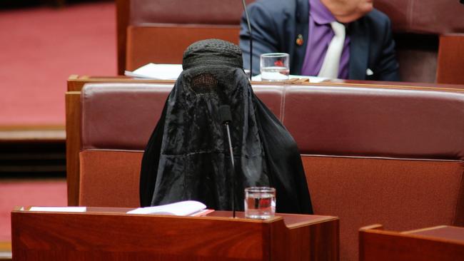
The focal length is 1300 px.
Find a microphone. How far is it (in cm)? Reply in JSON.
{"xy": [225, 122], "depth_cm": 381.2}
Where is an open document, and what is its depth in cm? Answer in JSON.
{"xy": [175, 209], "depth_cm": 382.1}
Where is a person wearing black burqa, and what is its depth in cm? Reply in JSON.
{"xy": [205, 142], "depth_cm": 418.3}
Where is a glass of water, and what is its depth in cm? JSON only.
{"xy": [260, 202], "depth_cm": 374.8}
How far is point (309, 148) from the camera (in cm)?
473.5
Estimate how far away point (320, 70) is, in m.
5.41
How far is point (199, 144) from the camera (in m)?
4.18
